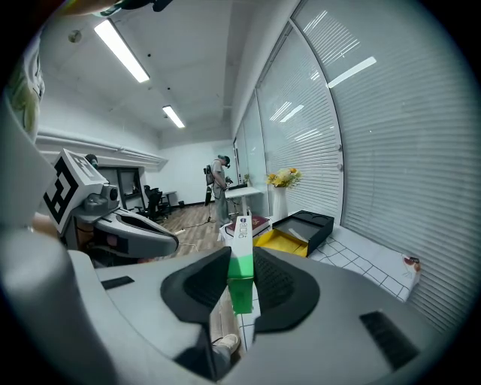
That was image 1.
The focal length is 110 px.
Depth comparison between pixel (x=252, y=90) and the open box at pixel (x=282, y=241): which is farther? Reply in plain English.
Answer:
That would be pixel (x=252, y=90).
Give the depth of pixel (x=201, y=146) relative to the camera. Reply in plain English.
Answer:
Depth: 4.30 metres.
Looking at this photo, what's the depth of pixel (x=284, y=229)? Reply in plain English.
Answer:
About 0.50 metres.
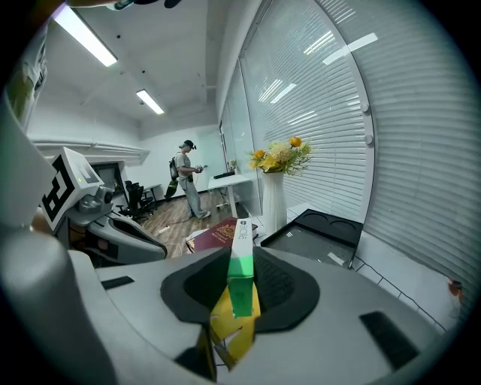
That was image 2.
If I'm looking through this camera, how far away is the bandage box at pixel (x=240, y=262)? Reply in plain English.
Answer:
That's 0.10 metres.
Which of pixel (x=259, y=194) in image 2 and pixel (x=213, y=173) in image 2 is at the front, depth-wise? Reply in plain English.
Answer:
That's pixel (x=259, y=194) in image 2.
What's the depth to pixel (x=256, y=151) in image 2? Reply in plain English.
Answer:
Looks like 0.37 metres.
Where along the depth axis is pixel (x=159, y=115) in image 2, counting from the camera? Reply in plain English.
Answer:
About 3.25 metres from the camera.
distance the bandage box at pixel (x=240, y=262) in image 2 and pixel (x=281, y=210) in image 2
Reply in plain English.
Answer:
Around 0.30 metres, point to point.
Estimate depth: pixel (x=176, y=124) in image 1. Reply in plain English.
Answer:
Close to 2.99 metres.
